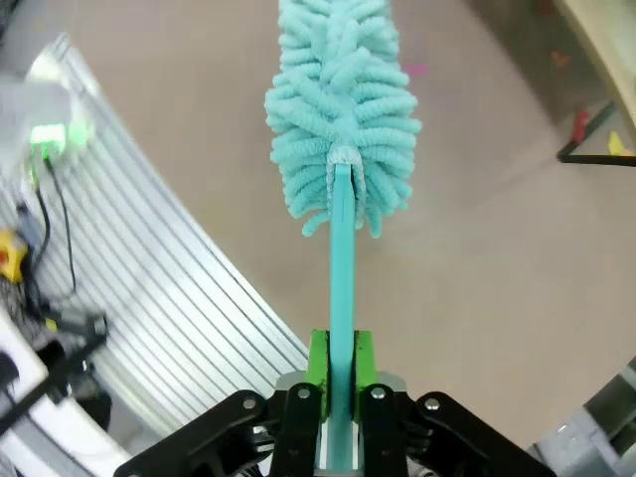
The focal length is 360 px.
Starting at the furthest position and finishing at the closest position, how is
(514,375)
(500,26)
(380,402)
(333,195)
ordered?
(514,375)
(500,26)
(333,195)
(380,402)

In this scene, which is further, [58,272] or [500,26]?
[58,272]

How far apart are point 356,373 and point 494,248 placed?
0.316 metres

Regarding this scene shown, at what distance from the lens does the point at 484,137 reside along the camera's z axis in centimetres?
33.8

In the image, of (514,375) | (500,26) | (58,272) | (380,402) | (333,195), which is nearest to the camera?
(380,402)

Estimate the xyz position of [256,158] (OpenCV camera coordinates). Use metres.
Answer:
(-0.056, -0.098, 0.386)

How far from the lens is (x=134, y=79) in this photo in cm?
38.5

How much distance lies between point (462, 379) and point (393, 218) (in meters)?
0.226

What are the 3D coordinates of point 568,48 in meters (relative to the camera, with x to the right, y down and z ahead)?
(0.299, -0.229, 0.289)

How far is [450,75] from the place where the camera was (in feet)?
1.075

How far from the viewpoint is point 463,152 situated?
0.346m

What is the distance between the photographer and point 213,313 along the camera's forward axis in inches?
23.02

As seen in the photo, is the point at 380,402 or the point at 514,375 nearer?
the point at 380,402

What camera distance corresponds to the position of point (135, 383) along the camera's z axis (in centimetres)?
64.7

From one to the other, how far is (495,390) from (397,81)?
0.425 meters

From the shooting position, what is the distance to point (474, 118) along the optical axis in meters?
0.335

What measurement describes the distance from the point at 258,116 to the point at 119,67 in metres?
0.211

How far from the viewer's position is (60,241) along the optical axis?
1.948 ft

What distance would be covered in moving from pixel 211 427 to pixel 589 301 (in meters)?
0.467

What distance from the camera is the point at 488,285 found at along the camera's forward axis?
37.6 cm

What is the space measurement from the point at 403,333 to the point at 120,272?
1.589 ft

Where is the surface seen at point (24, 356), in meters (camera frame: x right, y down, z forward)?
(-0.674, 0.256, 0.643)
